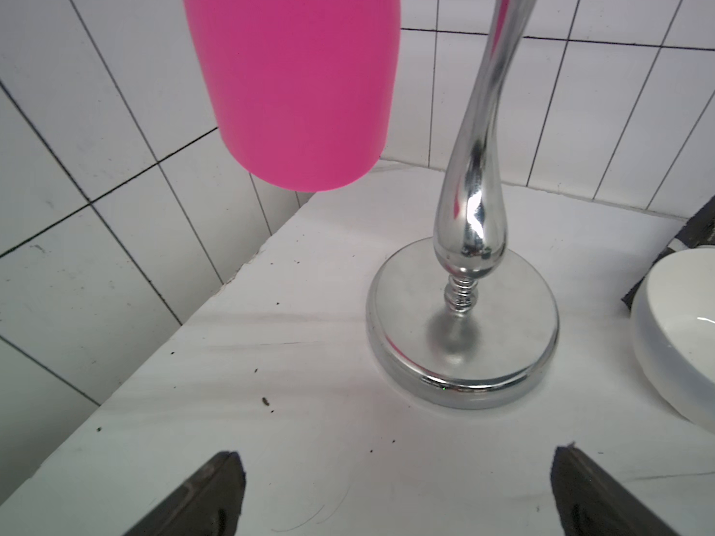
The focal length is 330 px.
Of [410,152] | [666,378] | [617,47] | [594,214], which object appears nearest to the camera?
[666,378]

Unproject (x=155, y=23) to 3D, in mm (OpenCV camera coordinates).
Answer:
(-162, -185, 287)

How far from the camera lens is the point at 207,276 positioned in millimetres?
357

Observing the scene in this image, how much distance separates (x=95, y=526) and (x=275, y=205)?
31.8cm

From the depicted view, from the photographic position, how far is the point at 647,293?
6.96 inches

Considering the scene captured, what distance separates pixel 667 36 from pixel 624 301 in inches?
8.57

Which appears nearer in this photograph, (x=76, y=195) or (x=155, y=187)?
(x=76, y=195)

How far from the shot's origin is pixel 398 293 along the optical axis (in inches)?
10.28

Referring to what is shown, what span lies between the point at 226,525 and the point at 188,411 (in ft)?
0.499

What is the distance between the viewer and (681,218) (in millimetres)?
319

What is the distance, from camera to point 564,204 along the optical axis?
0.346 m

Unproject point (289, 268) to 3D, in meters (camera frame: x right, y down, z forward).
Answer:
(-0.061, 0.001, 0.312)

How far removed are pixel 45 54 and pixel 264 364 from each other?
23.7 cm

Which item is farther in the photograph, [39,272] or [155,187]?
[155,187]

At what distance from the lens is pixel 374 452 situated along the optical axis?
0.638 feet

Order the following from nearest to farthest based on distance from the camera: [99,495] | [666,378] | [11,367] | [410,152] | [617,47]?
[666,378] < [99,495] < [11,367] < [617,47] < [410,152]

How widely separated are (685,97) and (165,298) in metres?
0.509

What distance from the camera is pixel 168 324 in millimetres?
316

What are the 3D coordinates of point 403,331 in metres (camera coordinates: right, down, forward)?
(0.034, 0.043, 0.232)

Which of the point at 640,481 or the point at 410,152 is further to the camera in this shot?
the point at 410,152

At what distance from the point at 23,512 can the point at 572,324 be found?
36.4 cm

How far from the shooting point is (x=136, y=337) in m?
0.298

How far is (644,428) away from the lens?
0.603 feet
